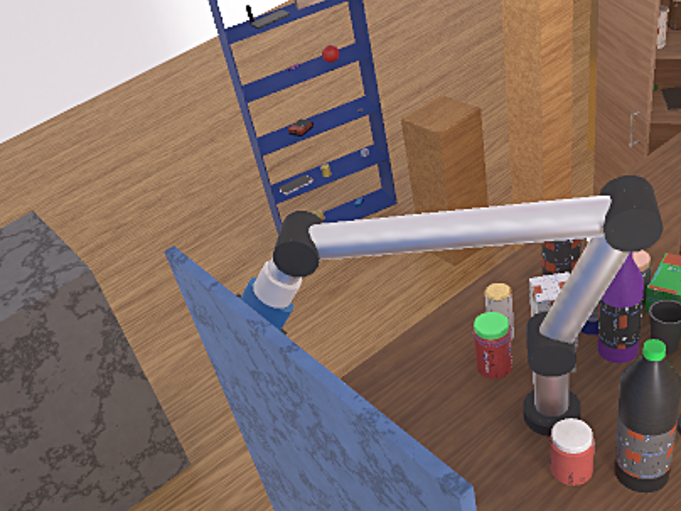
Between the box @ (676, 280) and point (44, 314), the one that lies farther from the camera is point (44, 314).
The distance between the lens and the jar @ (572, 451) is 1.30m.
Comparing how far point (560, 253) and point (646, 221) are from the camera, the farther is point (560, 253).
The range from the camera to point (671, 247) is 1.80m.
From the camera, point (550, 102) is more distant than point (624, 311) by 1.08m.
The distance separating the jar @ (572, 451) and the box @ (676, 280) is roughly 0.51m.
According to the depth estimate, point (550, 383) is 1.39m from the camera.
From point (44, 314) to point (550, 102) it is 1.68m.
